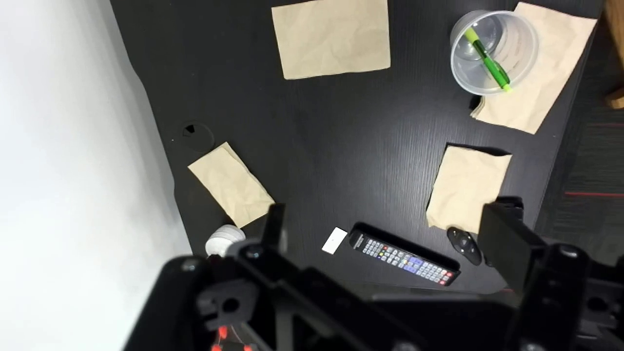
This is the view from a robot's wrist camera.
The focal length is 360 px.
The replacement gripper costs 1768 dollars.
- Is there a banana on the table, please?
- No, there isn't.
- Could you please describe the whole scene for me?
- A dark tabletop is seen from above, with several pieces of tan paper spread across it. A clear plastic cup holding a green pen, a remote control, a black computer mouse and a rounded white object are also there. Black gripper parts appear along the bottom edge, and a plain white surface fills the left side.
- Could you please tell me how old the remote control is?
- I'm sorry, but the photo can't show how old the remote control is.
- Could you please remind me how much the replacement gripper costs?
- 1768 dollars.
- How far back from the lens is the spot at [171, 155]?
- 696 mm
